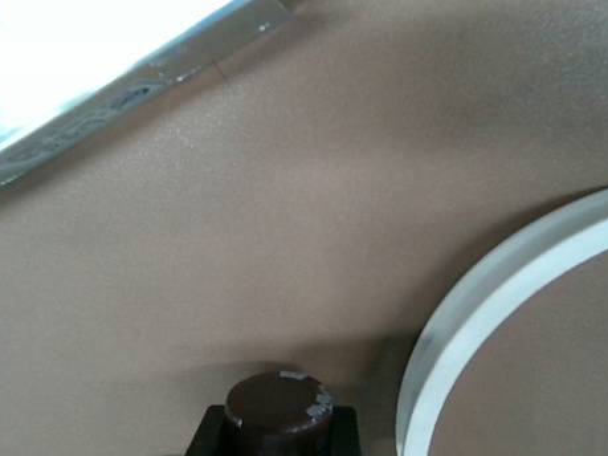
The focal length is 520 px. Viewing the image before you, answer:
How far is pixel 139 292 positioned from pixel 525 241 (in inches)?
4.57

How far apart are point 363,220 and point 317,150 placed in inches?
0.95

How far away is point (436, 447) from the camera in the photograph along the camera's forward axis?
166 millimetres

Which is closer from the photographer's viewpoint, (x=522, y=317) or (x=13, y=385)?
(x=522, y=317)

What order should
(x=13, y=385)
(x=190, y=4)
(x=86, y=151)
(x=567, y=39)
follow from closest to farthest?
(x=190, y=4) → (x=567, y=39) → (x=86, y=151) → (x=13, y=385)

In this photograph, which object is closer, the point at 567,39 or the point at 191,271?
the point at 567,39

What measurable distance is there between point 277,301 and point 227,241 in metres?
0.024

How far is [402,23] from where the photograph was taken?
0.445ft

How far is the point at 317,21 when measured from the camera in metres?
0.138

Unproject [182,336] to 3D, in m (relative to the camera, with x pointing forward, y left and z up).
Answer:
(0.166, 0.040, -0.035)

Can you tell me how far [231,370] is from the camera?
0.549 feet

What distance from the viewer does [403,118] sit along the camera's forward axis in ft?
0.465

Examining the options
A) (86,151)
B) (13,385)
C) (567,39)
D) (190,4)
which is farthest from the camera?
(13,385)

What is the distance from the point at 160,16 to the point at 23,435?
160 mm

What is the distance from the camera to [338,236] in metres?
0.152

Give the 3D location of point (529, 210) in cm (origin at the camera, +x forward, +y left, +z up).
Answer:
(14.4, -6.3, 0.5)

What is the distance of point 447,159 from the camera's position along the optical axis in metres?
0.143

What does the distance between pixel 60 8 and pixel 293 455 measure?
117 millimetres

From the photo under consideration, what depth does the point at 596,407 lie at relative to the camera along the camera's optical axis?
0.156m

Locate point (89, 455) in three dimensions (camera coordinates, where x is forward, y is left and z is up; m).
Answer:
(0.182, 0.078, -0.083)

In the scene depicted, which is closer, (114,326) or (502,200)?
(502,200)

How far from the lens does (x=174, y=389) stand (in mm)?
171

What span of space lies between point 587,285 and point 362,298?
66 mm
